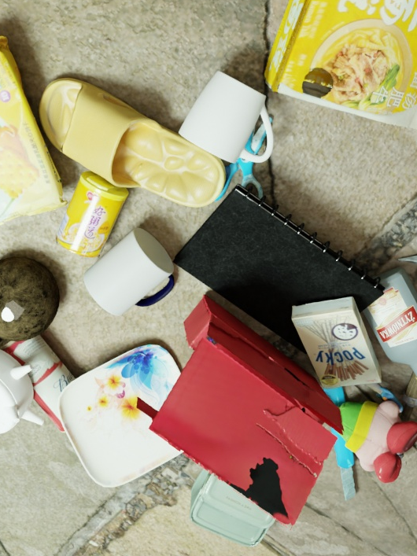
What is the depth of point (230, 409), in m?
0.831
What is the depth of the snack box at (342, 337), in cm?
96.7
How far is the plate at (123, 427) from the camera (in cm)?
106.2
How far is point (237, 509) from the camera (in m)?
1.067
